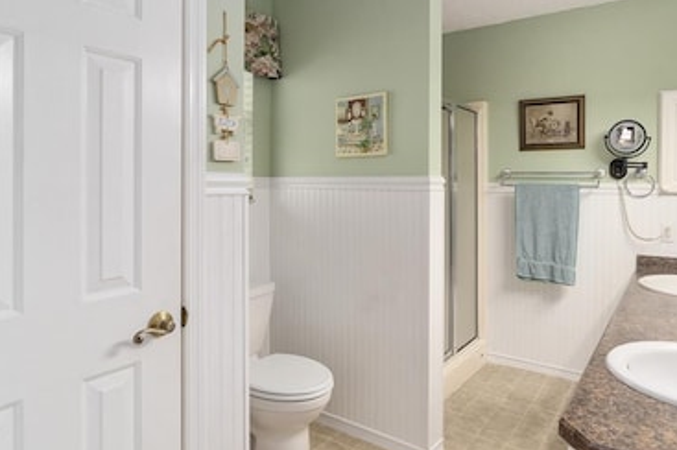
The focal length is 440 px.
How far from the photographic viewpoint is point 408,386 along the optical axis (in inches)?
83.6

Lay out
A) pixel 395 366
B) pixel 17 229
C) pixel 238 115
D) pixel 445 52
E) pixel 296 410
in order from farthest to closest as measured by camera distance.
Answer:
pixel 445 52 → pixel 395 366 → pixel 296 410 → pixel 238 115 → pixel 17 229

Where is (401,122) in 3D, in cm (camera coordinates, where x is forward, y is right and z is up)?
(204, 31, 50)

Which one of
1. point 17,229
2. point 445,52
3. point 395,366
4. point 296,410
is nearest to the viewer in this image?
point 17,229

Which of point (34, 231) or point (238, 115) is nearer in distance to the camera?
point (34, 231)

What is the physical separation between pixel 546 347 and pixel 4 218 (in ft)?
9.52

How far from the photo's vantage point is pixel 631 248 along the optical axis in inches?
96.3

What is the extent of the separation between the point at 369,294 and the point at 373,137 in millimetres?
785

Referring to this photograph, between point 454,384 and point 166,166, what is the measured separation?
7.39 ft

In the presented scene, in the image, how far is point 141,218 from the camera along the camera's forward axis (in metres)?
1.15

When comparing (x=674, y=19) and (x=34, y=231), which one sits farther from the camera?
(x=674, y=19)

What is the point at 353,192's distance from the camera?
88.4 inches

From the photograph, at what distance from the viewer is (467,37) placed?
9.83 feet

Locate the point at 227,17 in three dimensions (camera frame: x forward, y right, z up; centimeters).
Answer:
(131, -32, 63)

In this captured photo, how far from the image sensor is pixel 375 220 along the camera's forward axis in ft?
7.12

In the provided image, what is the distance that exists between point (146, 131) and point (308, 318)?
5.15 ft

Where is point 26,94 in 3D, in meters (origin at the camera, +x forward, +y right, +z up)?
(0.96, -0.62, 0.27)

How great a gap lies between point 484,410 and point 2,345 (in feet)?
7.52

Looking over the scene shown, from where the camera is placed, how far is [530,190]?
272cm

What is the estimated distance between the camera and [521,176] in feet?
9.24

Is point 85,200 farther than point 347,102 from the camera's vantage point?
No

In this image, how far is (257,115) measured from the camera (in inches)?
98.7

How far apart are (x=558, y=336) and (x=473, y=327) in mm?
559
